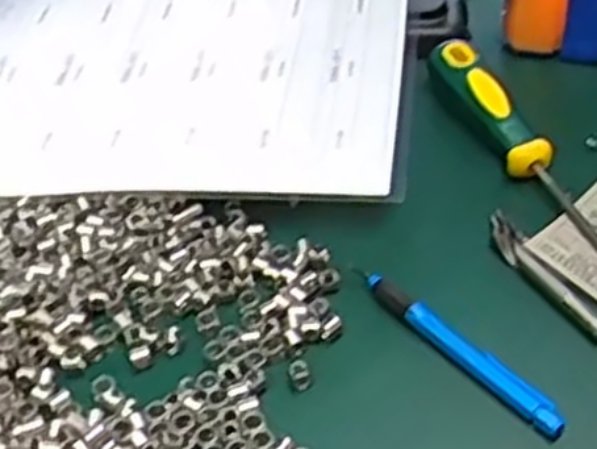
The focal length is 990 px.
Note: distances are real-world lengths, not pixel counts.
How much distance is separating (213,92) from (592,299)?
24.6 cm

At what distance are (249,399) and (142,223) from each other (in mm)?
125

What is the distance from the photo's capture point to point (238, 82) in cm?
58.3

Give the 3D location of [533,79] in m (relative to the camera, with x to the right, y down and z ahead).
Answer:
(0.145, -0.089, 0.605)

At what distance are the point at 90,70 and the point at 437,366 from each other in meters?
0.289

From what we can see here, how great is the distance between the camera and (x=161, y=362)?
18.39 inches

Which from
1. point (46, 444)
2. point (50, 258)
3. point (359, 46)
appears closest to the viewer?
point (46, 444)

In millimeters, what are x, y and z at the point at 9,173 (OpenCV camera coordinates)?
(-157, -28, 554)

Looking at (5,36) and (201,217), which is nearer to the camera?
(201,217)

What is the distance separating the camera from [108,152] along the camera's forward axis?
21.72 inches

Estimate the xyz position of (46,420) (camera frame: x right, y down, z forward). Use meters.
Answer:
(-0.110, 0.086, 0.444)

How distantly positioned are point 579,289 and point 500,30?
0.213m

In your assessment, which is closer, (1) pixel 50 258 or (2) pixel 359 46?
(1) pixel 50 258

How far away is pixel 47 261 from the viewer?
502 mm

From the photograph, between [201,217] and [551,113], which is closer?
[201,217]

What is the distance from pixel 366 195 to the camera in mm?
502

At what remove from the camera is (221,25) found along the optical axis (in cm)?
62.3

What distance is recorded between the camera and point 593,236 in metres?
0.493

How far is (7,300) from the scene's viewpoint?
0.483 meters

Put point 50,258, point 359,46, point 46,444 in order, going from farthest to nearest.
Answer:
point 359,46 → point 50,258 → point 46,444

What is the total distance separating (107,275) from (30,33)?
22.2cm

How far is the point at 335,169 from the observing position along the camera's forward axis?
518 millimetres

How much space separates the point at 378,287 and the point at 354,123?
10.5 cm
